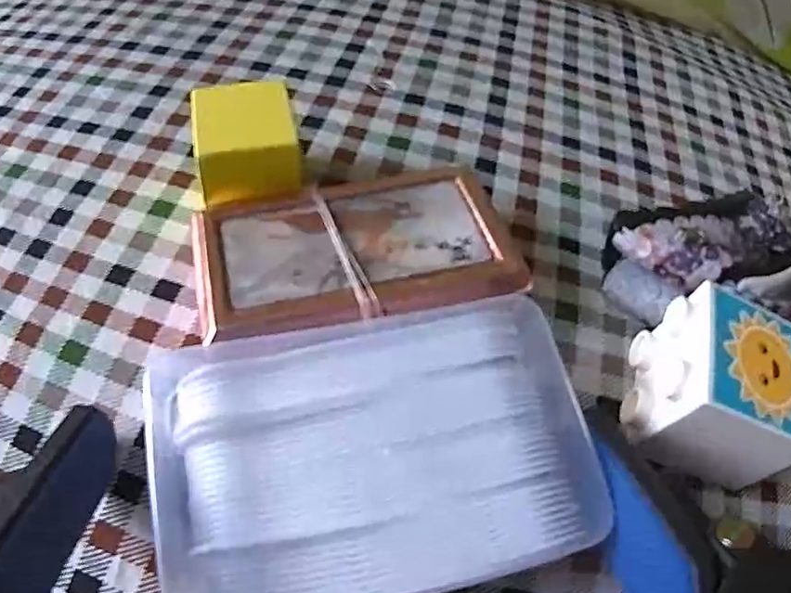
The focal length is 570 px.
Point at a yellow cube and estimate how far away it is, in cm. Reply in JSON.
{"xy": [246, 145], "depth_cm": 13.0}
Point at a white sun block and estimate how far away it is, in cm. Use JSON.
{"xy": [727, 393], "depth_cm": 9.1}
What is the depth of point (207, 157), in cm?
12.9
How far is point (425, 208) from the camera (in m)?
0.13
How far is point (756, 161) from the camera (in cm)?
18.7
